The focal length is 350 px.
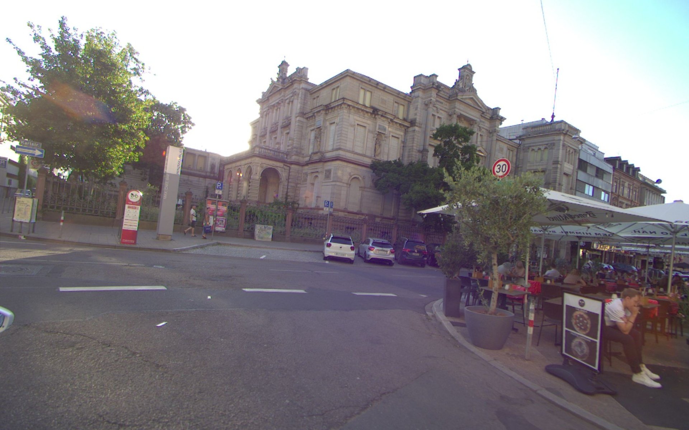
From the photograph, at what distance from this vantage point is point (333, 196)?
34.5m

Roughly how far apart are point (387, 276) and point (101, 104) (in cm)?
1832

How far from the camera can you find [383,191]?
109 ft

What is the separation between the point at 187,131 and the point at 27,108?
45822mm

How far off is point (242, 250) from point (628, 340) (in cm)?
1764

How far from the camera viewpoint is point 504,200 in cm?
535

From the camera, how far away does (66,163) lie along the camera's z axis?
798 inches

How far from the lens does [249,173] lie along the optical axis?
40890 mm

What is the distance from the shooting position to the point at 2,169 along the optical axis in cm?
5652

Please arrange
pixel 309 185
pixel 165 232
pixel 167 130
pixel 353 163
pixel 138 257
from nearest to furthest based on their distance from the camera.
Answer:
pixel 138 257, pixel 165 232, pixel 353 163, pixel 309 185, pixel 167 130

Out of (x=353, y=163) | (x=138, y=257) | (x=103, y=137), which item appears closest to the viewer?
(x=138, y=257)

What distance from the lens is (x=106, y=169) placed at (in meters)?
19.9

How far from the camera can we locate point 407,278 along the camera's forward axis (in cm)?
1549

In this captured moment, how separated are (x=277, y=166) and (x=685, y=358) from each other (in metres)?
37.1

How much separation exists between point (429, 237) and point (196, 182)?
155ft

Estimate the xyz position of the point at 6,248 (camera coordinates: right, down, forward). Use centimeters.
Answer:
(-964, 66, 1006)

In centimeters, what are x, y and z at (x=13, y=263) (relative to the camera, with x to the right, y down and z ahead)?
(-704, 80, 749)

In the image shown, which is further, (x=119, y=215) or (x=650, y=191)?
(x=650, y=191)

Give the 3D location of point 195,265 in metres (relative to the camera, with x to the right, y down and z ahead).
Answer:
(-4.73, 1.25, 11.13)

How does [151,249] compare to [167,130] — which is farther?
[167,130]

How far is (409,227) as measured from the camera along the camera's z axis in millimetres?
32267

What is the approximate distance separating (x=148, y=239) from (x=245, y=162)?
2437cm

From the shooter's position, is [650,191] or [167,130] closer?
[167,130]
